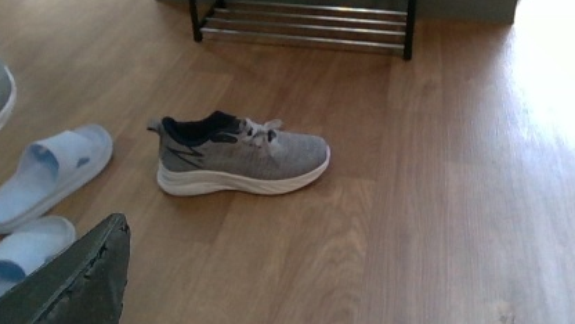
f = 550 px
What is the true length of the sneaker seen at (221,151), not its size in pixels? Round it. About 10 in.
the sneaker seen at (221,151), width
Round it. About 4 in.
i need the depth for the sneaker seen at (221,151)
Round it. It's about 33 in away.
From where this photo was taken, how far away is the rack? Round it. 53 in from the camera.
